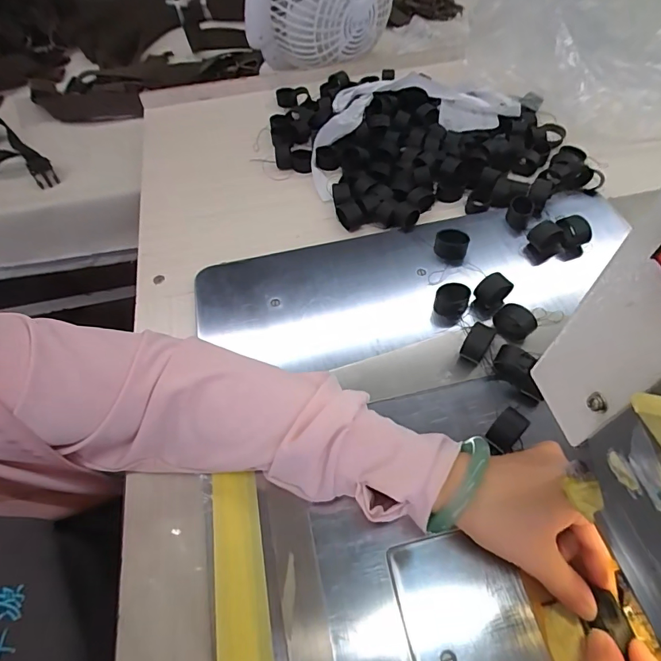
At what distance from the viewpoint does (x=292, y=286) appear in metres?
0.420

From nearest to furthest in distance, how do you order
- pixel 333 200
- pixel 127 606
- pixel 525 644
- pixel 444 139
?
pixel 525 644, pixel 127 606, pixel 333 200, pixel 444 139

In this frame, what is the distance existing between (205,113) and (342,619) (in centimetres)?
66.1

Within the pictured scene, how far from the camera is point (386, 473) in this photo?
0.258 metres

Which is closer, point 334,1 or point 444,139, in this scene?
point 444,139

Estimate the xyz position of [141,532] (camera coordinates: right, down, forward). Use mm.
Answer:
(-135, 144, 302)

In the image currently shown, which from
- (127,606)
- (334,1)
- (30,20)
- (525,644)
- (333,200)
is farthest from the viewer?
(30,20)

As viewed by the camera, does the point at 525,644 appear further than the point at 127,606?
No

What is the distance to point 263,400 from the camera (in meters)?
0.282

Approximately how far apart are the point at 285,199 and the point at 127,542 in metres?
0.380

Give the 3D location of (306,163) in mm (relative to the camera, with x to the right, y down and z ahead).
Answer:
(-29, -208, 529)

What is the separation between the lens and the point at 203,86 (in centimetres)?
64.7

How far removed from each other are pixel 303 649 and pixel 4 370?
241 mm

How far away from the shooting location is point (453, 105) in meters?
0.553

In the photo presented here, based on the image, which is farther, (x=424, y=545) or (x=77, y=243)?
(x=77, y=243)

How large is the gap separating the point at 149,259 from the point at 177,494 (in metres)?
0.258

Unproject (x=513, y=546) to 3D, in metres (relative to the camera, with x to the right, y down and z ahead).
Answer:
(0.107, 0.126, 0.248)

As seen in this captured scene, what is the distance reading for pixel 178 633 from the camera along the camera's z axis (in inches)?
10.63

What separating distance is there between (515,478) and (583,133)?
18.70 inches

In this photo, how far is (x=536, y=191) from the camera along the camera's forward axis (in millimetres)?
458

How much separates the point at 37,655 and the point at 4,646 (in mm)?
24

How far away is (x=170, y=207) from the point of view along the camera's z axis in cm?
51.9

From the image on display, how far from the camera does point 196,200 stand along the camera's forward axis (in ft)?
1.719
